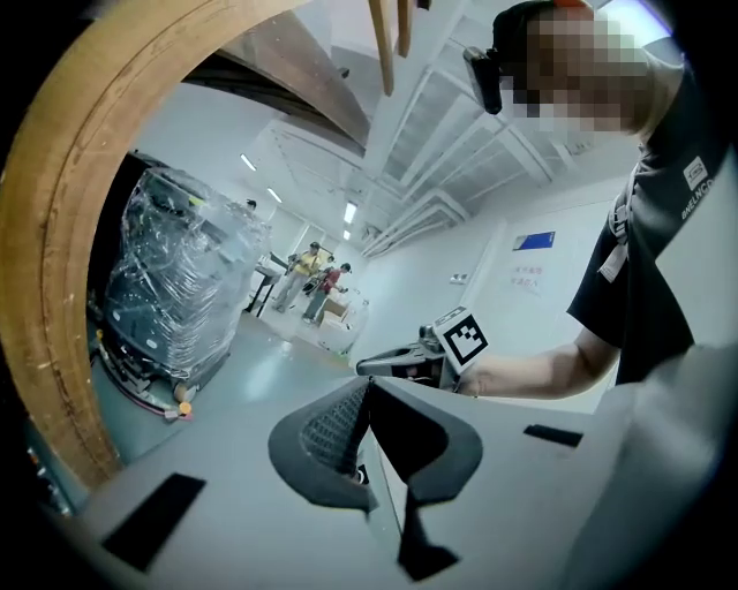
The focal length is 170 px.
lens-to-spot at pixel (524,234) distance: 0.9 m
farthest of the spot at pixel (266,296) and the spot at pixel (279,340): The spot at pixel (266,296)
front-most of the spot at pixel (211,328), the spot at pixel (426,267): The spot at pixel (211,328)
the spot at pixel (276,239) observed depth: 4.5 m
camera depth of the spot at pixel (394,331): 2.0 m
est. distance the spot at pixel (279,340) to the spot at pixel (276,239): 3.7 m
